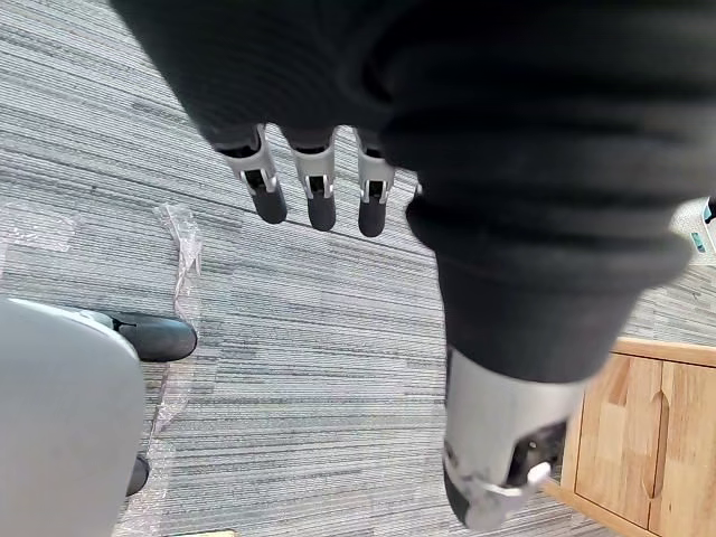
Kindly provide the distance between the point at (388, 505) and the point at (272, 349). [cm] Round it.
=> around 41 centimetres
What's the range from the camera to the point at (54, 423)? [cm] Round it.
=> around 14 centimetres
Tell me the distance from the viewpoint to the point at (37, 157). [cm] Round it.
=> around 45 centimetres
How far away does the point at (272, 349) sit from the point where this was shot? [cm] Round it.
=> around 59 centimetres
